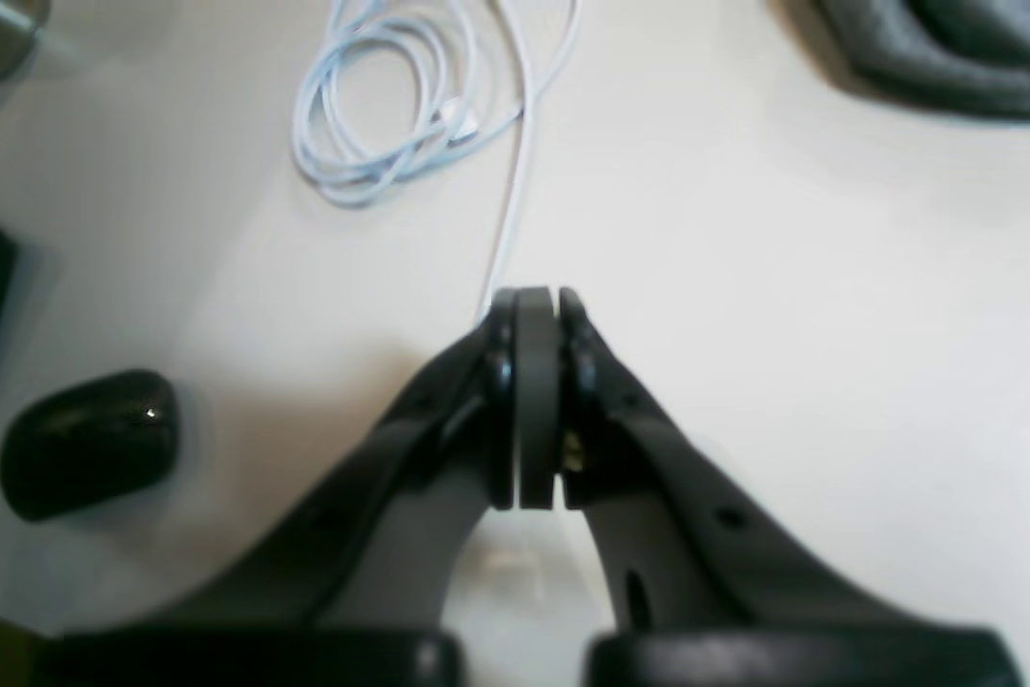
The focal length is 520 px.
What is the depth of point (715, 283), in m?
0.19
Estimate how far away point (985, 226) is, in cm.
16.6
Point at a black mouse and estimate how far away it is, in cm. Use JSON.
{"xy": [91, 440], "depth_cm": 25.3}
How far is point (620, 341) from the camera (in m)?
0.20
